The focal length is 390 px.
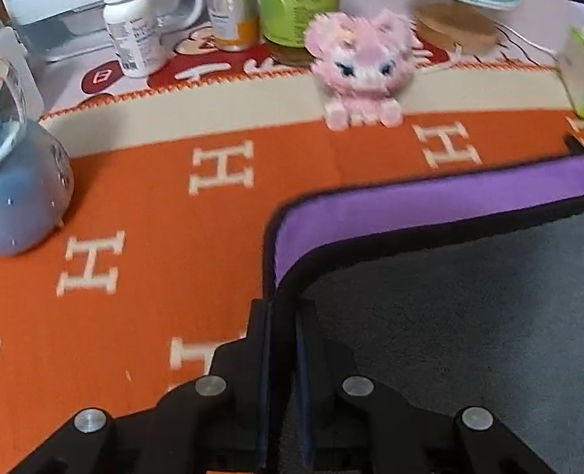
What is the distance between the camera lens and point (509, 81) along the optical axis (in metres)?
0.325

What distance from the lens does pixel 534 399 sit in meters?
0.122

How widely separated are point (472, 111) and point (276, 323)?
10.91 inches

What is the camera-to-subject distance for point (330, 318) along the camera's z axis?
0.145m

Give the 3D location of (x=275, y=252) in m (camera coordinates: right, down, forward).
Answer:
(-0.010, 0.009, 0.223)

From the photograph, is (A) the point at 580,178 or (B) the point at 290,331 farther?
(A) the point at 580,178

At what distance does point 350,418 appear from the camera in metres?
0.075

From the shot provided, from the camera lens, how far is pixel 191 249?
23.6 centimetres

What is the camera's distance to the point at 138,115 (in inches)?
12.33

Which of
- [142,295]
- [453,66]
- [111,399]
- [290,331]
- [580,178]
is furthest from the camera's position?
[453,66]

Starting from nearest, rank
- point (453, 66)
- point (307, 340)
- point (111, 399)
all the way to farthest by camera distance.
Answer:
point (307, 340) → point (111, 399) → point (453, 66)

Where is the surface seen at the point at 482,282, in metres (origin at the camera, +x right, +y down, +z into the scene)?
(0.081, 0.020, 0.150)

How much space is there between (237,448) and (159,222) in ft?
0.668

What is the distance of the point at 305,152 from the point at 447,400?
200 mm

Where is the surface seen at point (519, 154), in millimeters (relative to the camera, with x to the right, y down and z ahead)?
(185, -64, 269)

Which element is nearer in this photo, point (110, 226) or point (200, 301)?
point (200, 301)

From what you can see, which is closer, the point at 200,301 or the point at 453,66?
the point at 200,301

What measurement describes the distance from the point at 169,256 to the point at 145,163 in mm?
90

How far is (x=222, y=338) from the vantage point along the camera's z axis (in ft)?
0.671

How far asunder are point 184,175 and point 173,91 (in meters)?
0.113

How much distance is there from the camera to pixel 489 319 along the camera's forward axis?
140mm

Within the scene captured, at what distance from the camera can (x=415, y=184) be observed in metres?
0.249

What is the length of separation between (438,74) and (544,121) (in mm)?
113
